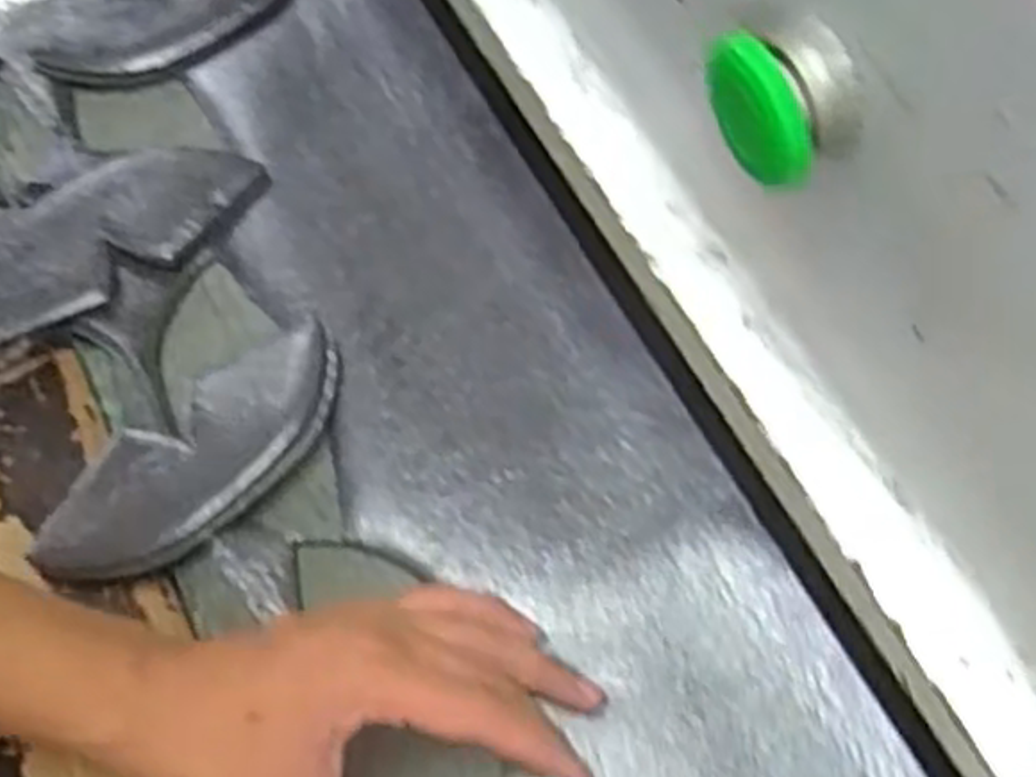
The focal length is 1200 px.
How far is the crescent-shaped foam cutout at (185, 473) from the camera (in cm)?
48.6
